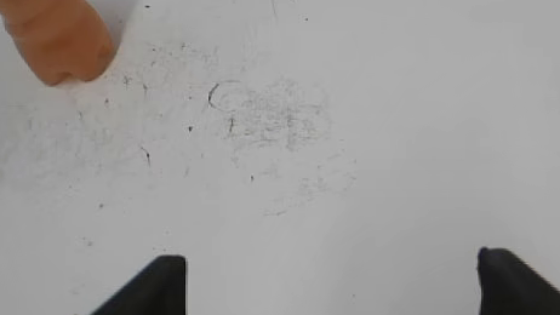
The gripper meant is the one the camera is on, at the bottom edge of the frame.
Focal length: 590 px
the bottle at 40,3 lateral offset relative to the gripper: 18 centimeters to the left
measured depth of the bottle at 40,3: 37 centimeters
